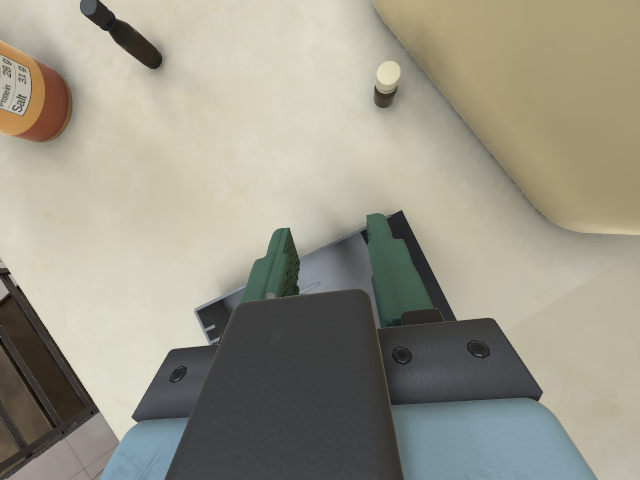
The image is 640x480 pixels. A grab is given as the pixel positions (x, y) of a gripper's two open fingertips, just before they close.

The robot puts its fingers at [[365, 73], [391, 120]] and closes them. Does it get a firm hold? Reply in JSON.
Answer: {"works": true}

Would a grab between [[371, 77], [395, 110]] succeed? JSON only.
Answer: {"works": true}

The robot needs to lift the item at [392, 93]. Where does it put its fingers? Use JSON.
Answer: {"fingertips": [[374, 59], [395, 126]]}

